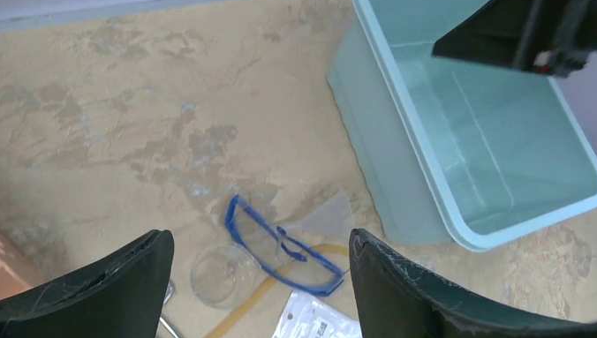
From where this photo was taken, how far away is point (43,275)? 33.3 centimetres
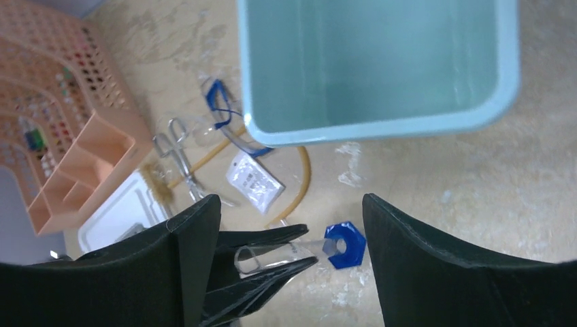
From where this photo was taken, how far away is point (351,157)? 38.3 centimetres
